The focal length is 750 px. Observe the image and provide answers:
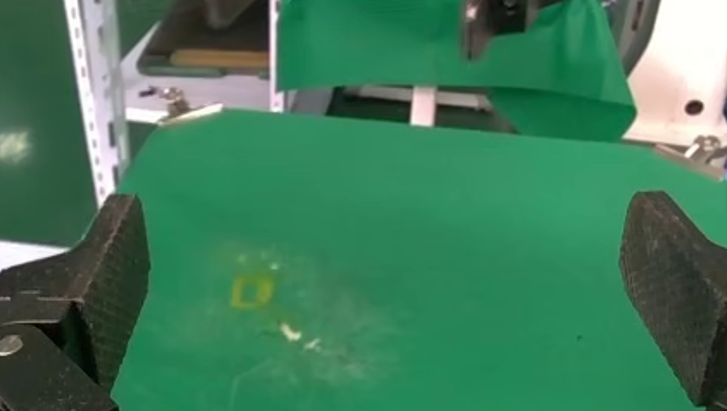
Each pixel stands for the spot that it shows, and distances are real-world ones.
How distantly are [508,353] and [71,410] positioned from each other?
50.2 cm

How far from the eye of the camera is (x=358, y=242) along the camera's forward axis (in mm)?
657

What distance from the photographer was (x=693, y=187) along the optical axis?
76.9cm

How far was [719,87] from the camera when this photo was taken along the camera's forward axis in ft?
6.40

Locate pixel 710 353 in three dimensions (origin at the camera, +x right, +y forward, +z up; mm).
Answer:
(57, 126, -24)

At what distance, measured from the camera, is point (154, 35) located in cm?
191.0

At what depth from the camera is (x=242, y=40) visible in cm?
190.7

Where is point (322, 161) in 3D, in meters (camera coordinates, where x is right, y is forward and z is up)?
(-0.042, 0.753, 0.045)

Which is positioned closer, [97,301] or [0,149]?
[97,301]

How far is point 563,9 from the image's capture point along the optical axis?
134.8 centimetres

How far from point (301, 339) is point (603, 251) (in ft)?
0.94

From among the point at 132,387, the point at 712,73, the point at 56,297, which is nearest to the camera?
the point at 56,297

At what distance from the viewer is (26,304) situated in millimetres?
117

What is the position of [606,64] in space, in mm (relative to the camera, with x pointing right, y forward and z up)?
(428, 1330, 249)

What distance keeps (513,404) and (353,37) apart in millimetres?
914

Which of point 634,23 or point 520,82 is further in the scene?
point 634,23

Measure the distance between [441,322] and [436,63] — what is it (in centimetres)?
84.7

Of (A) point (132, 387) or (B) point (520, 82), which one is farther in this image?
(B) point (520, 82)

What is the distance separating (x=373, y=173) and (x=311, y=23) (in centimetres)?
64.4

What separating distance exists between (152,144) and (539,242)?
39.1cm

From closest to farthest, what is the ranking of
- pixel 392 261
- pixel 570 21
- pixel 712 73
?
pixel 392 261 < pixel 570 21 < pixel 712 73

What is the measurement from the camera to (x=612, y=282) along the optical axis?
640mm

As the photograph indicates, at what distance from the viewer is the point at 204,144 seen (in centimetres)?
76.4
